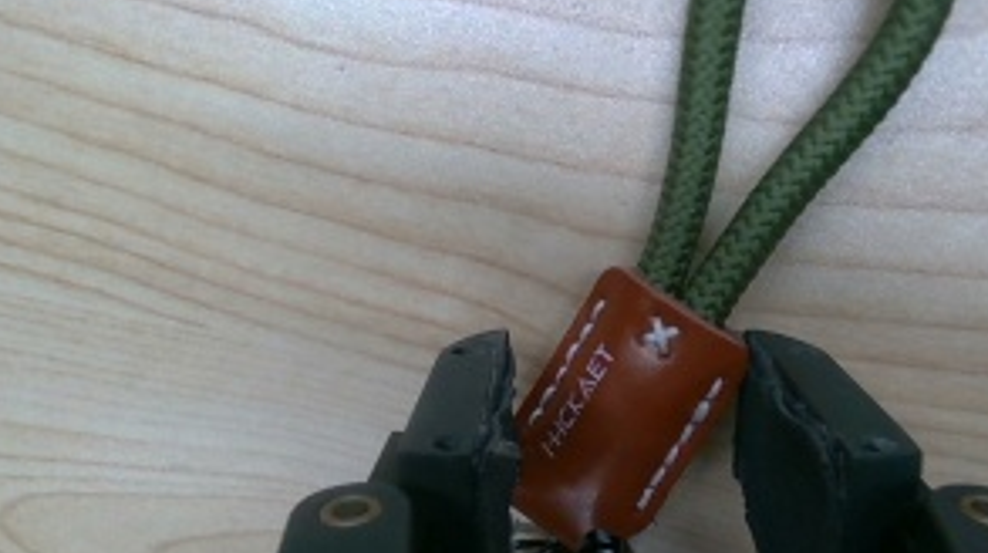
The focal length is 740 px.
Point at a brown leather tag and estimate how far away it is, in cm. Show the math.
Location: (625, 402)
Opposite edges: (545, 528), (685, 309)
Size in the image = √((685 - 545)² + (528 - 309)²) = 260 px
Actual size ≈ 3.2 cm
Distance from the camera = focal length × actual size / size in the image = 740 × 3.2 / 260 = 9.1 cm
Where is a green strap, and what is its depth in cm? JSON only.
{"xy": [864, 96], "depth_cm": 9.4}
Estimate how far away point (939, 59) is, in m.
0.098
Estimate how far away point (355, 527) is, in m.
0.066
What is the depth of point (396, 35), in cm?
10.6
